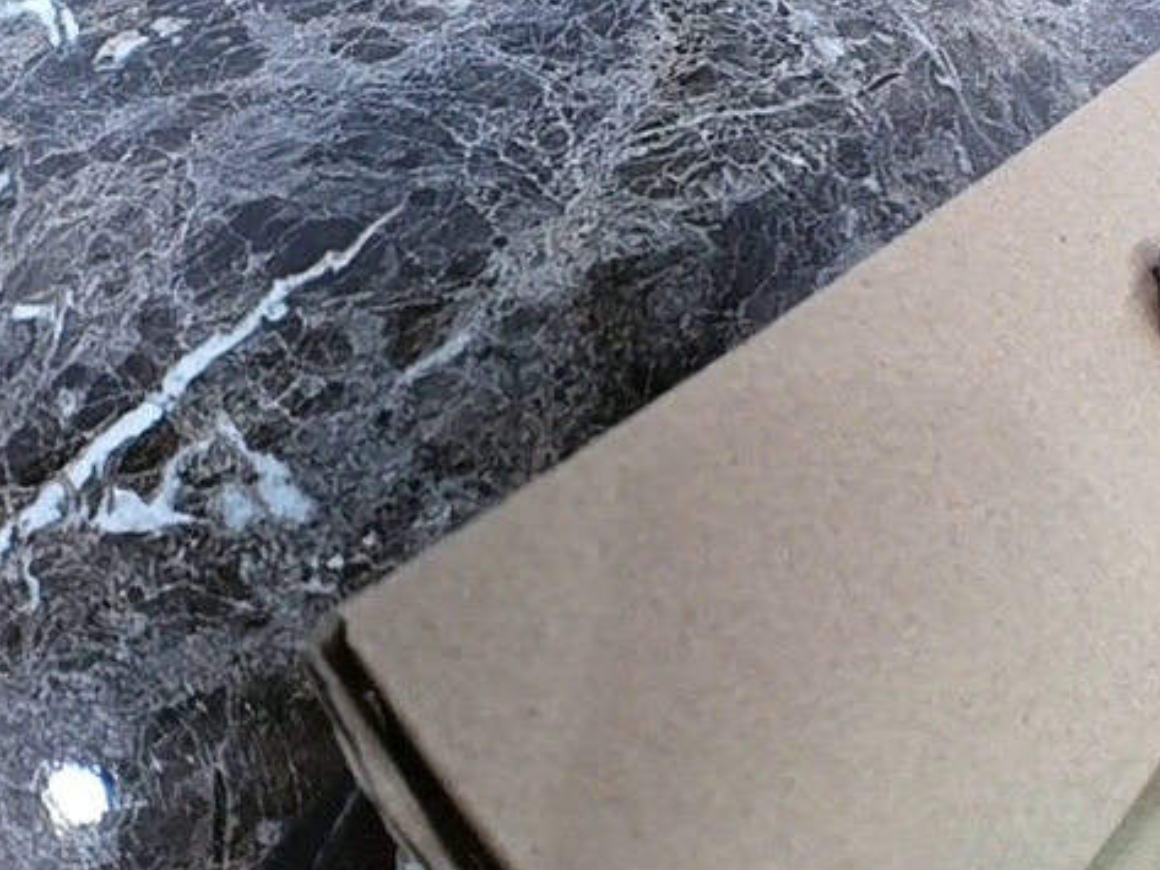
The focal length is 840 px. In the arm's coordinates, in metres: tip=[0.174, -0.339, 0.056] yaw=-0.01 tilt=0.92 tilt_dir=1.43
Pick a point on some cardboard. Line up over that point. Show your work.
Cardboard: pixel (876, 640)
Spot straight below the gripper: (578, 798)
Error right in the picture ~ 0.012 m
Error up in the picture ~ 0.011 m
Picture right, in the arm's axes = (cos(yaw), sin(yaw)) = (cos(-0.01), sin(-0.01)) = (1.000, -0.010)
Picture up, in the arm's axes = (-sin(yaw), cos(yaw)) = (0.010, 1.000)
Move = error right * picture right + error up * picture up = 0.012 * (1.000, -0.010) + 0.011 * (0.010, 1.000) = (0.012, 0.011) m
Goal = tip + move = (0.174, -0.339) + (0.012, 0.011) = (0.186, -0.328) m
Distance to move = sqrt(0.012**2 + 0.011**2) = 0.016 m
Lined up before moving (within 0.02 m)? 0.016 < 0.02, so yes
